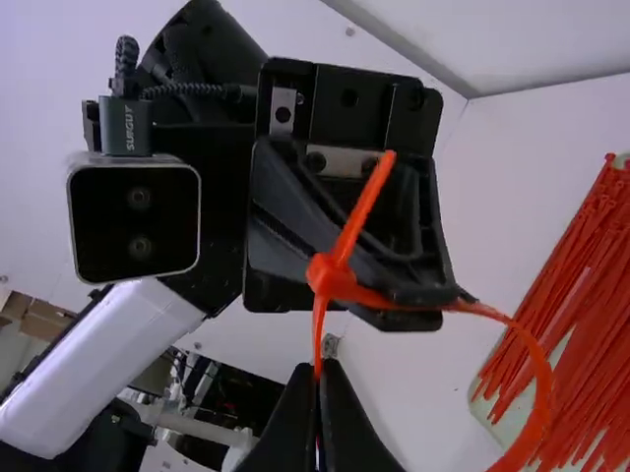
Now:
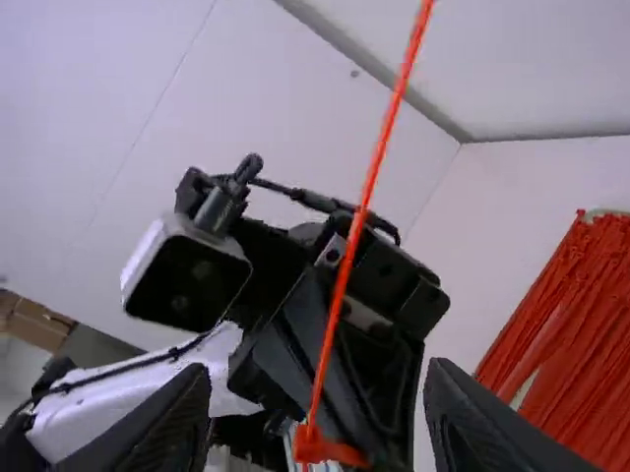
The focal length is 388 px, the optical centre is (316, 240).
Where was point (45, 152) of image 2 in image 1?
[33, 143]
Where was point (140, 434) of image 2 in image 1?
on the gripper
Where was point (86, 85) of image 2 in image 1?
[66, 67]
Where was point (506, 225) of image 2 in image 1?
[525, 180]
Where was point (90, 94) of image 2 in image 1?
[72, 77]
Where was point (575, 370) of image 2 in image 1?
[616, 326]
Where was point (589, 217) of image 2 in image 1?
[620, 161]
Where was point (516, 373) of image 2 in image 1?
[548, 334]
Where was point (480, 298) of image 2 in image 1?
[503, 259]
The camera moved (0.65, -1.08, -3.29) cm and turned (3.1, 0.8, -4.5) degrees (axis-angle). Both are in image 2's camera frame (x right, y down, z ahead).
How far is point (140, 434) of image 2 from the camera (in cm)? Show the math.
Match in image 1: it moves with the camera, so can't triangulate
Depth by eye ≈ 6.1 cm
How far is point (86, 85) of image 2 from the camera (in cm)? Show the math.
Match in image 1: (66, 67)
Lens distortion: small
With the camera's turn undone = (66, 67) rotated by (-3.1, -0.8, 4.5) degrees = (78, 71)
Shift in y = 71 - 85 = -14 px
Pixels from centre = 71 - 240 = -169 px
Depth = (focal length * move down - pixels from centre * move ahead) / shift = (388 * (-1.08) - (-169) * (-3.29)) / (-14) = (-419.04 - 556.01) / (-14) = -975.05 / (-14) = 69.6 cm
